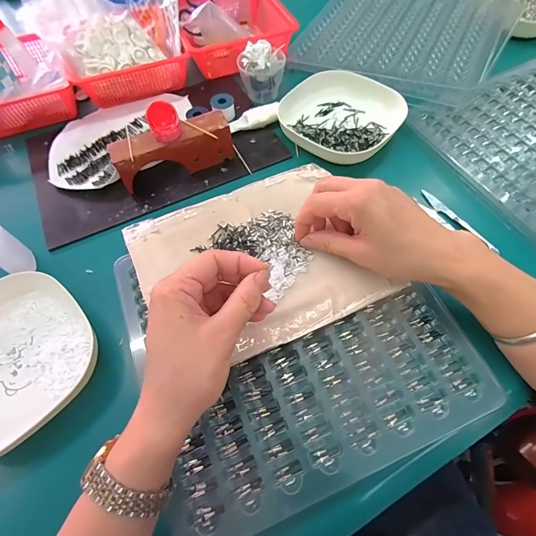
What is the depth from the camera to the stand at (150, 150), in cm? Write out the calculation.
Edge pixels: (116, 169), (230, 132)
True size across the line of sight: about 14.0 cm
Size in pixels = sqrt((230 - 116)^2 + (169 - 132)^2) = 120 px
Focal length: about 330 px
Depth = focal length * true size / size in pixels = 330 * 14.0 / 120 = 38.5 cm
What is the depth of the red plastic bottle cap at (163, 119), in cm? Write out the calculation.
Edge pixels: (155, 101), (172, 141)
True size across the line of sight: about 4.7 cm
Size in pixels = sqrt((172 - 155)^2 + (141 - 101)^2) = 43 px
Depth = focal length * true size / size in pixels = 330 * 4.7 / 43 = 36.1 cm
